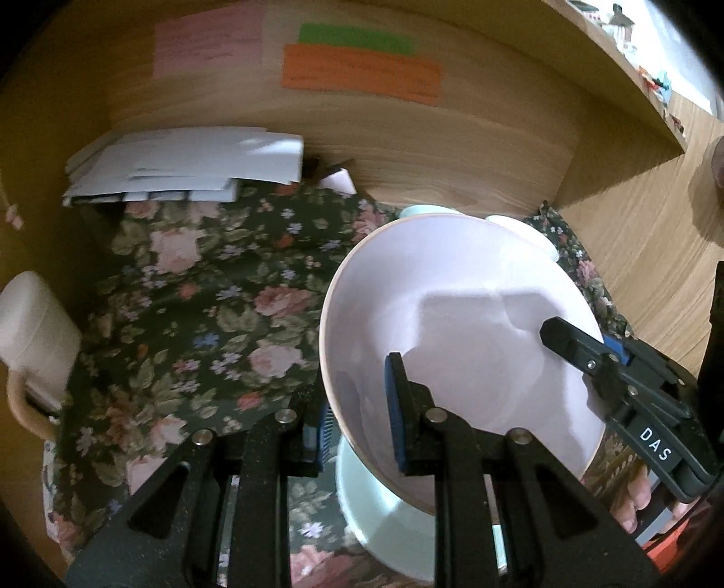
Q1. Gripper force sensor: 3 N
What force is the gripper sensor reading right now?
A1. The gripper force sensor is reading 3 N.

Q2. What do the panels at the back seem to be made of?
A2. They seem to be made of light wood or a wood-look board.

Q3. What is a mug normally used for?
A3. A mug is normally used for drinking hot drinks such as tea or coffee.

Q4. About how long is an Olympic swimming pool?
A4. An Olympic swimming pool is 50 metres long.

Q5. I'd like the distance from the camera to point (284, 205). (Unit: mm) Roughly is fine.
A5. The camera is 265 millimeters from point (284, 205).

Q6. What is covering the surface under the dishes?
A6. A dark floral cloth

